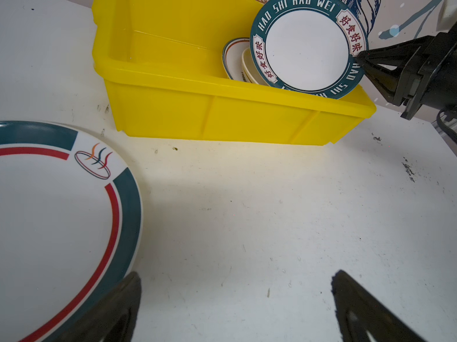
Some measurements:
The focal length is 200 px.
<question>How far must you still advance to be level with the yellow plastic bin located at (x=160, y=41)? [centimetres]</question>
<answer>about 34.7cm</answer>
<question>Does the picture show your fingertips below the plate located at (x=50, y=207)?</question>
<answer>yes</answer>
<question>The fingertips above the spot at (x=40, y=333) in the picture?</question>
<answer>yes</answer>
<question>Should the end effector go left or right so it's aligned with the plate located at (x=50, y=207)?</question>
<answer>left</answer>
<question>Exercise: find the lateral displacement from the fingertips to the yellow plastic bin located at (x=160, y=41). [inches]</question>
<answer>5.1in to the left</answer>
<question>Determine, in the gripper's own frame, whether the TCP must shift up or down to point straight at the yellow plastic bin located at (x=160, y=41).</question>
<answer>up</answer>
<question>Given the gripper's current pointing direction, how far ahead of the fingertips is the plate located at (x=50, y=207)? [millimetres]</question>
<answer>about 80mm</answer>
